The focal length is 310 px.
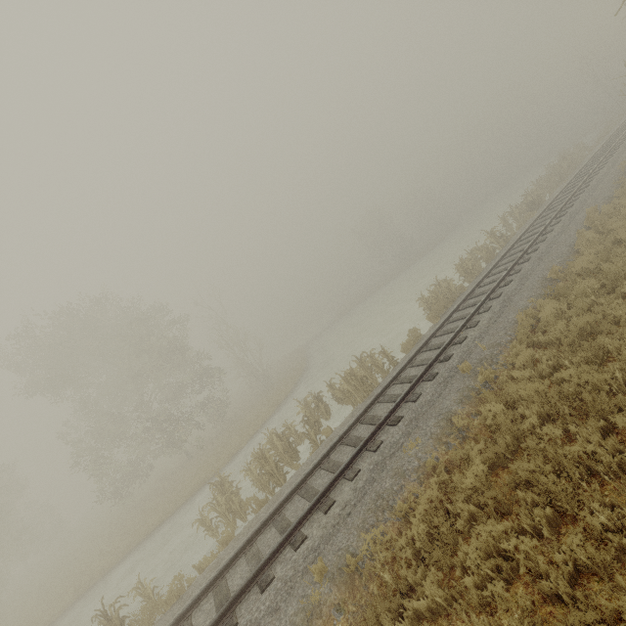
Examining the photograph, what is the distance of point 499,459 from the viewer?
243 inches

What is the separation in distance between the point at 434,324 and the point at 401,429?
827 centimetres

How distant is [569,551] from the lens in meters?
4.08

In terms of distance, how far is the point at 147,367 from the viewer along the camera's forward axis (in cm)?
2575

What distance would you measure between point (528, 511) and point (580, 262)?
29.0 feet

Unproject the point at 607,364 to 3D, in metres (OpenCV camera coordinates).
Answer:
(6.07, 1.06, 6.44)

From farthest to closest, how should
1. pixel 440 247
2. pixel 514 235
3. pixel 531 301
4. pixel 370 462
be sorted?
1. pixel 440 247
2. pixel 514 235
3. pixel 531 301
4. pixel 370 462

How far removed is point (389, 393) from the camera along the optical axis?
11156mm

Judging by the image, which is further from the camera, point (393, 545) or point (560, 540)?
point (393, 545)

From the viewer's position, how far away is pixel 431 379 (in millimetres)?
9852

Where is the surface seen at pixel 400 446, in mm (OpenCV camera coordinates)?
(2286, 3486, 8172)

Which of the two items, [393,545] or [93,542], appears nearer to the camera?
[393,545]

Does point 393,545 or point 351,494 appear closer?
point 393,545

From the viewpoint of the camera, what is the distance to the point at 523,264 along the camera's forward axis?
44.4 feet

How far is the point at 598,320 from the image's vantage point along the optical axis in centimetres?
752

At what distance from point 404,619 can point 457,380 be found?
19.1 feet

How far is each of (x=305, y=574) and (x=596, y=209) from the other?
1764cm

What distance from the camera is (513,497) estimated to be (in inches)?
207

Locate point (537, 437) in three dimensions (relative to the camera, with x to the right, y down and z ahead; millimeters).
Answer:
(4401, 2445, 6137)

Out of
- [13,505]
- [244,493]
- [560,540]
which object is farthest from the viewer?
[13,505]
